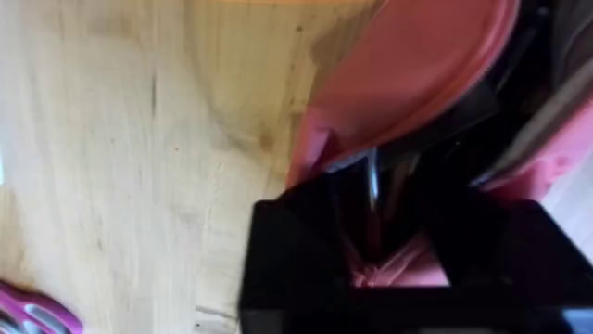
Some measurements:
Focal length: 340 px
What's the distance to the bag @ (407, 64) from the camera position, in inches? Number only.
6.2
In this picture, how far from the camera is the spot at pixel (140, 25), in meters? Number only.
0.223
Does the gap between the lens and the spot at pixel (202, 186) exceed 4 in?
Yes
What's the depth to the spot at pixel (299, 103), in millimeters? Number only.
227
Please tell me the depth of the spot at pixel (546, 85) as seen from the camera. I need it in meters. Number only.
0.185
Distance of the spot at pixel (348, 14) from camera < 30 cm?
Yes
